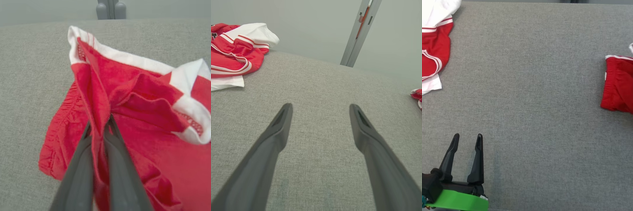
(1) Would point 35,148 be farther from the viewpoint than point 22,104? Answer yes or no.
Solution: no
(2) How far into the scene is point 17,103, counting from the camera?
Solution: It's roughly 208 mm from the lens.
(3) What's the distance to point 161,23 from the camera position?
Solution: Approximately 261 mm.
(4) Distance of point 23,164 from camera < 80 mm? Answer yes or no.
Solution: no
